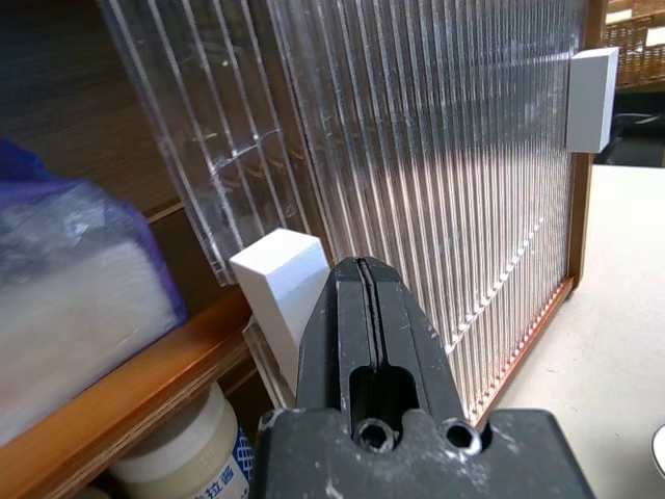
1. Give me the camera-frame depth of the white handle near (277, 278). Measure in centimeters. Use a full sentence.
The z-distance from the camera to the white handle near (277, 278) is 9.2 cm.
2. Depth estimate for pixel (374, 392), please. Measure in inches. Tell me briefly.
From the lens, pixel (374, 392) is about 2.8 in away.
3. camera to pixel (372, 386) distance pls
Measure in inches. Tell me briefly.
From the lens, pixel (372, 386) is about 2.8 in away.
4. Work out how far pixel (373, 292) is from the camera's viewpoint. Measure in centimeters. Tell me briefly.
From the lens, pixel (373, 292) is about 8.7 cm away.
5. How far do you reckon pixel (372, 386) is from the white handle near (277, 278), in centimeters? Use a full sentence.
The 3D distance between pixel (372, 386) and the white handle near (277, 278) comes to 3.3 cm.
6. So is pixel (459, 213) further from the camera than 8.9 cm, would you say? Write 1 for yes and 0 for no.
1
